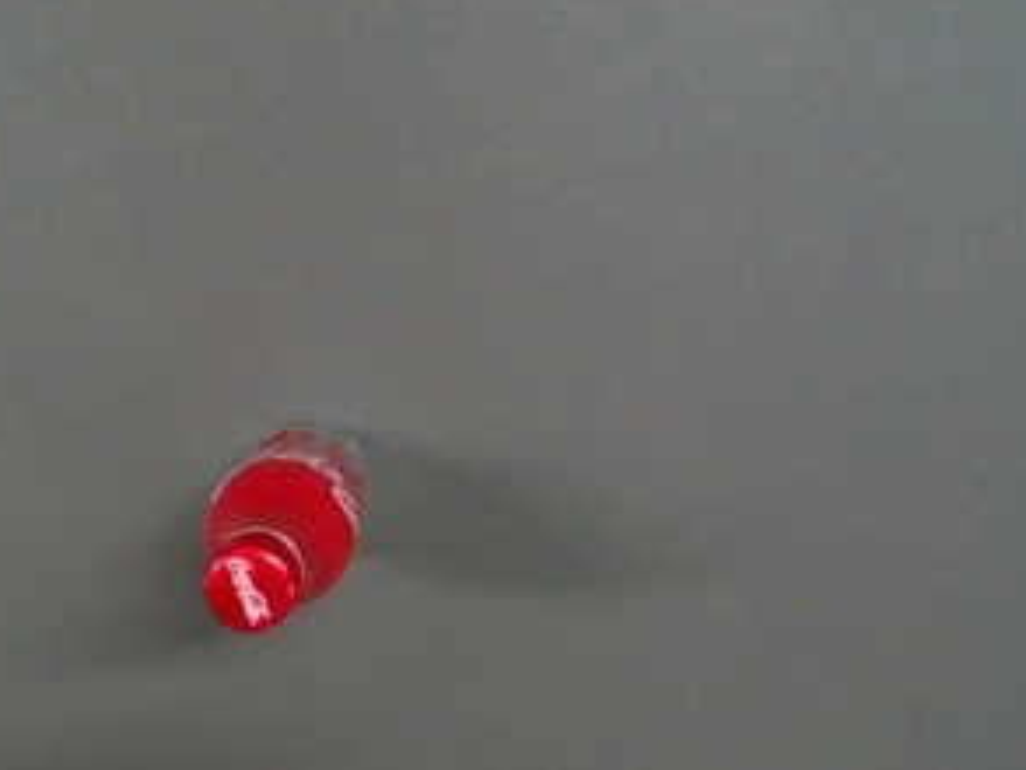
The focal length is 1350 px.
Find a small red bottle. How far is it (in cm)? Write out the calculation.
Position in the image: (285, 505)
Endpoints: (204, 530), (355, 530)
Apparent span = 355 − 204 = 151 px
True span ≈ 5.2 cm
Distance from the camera = focal length × true span ÷ apparent span = 1350 × 5.2 ÷ 151 = 46.5 cm
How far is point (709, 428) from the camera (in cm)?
57.3
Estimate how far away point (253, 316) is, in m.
0.565
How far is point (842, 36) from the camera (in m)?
0.541
